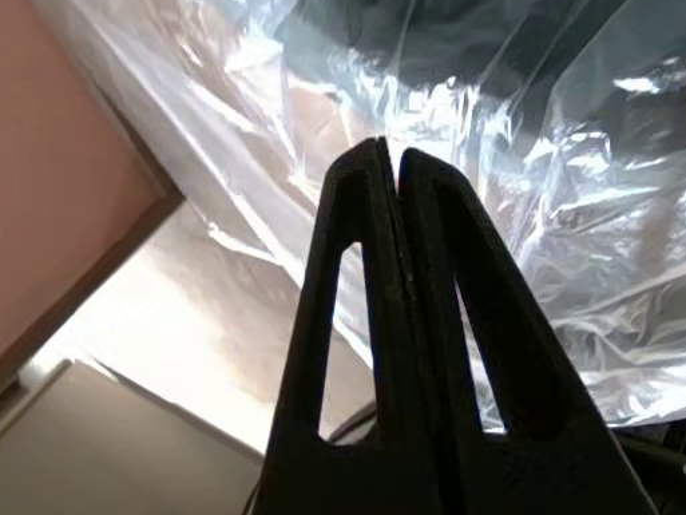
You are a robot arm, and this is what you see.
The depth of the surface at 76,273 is 830mm.
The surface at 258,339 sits 1079mm from the camera.
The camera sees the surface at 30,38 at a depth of 759mm.
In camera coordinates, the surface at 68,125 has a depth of 801mm.
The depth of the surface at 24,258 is 789mm.
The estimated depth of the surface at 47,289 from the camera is 809mm.
